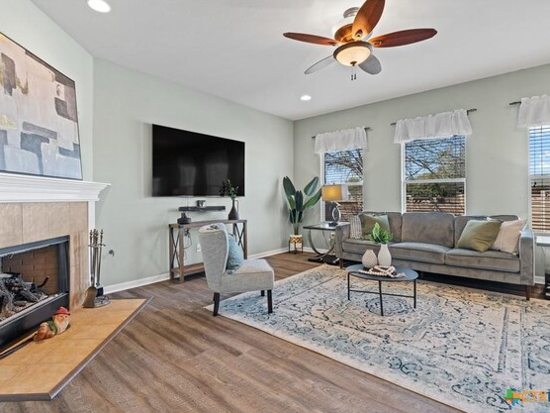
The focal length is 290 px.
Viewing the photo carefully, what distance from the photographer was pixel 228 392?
1.70 meters

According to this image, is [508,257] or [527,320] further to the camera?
[508,257]

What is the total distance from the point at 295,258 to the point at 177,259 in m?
2.19

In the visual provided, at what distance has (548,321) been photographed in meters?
2.62

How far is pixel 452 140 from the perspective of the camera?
448 centimetres

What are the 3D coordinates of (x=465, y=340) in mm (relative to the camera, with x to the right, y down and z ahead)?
(1515, 1063, 2294)

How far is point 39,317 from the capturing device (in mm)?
2293

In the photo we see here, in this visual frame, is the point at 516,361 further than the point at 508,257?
No

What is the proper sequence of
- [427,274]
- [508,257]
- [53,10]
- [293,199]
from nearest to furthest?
[53,10] < [508,257] < [427,274] < [293,199]

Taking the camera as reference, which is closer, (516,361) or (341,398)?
(341,398)

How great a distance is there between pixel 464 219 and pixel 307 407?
3.62 metres

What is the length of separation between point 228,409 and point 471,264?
3.24 meters

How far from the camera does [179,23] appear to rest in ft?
8.97

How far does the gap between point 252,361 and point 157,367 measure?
0.65 metres

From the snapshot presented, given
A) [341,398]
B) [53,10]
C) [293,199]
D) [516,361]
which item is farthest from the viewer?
[293,199]

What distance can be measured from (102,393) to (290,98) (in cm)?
456

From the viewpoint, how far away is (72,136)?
2789 millimetres

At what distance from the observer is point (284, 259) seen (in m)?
5.31

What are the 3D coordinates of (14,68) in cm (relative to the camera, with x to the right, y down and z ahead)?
(-197, -104, 212)

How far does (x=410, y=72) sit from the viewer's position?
12.7ft

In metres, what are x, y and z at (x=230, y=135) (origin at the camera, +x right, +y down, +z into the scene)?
(-0.78, -1.26, 5.01)

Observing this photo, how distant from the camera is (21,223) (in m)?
2.11

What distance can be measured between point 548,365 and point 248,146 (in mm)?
4687
